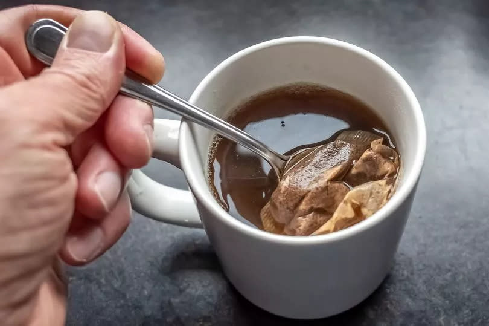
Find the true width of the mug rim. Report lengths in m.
0.082 metres.

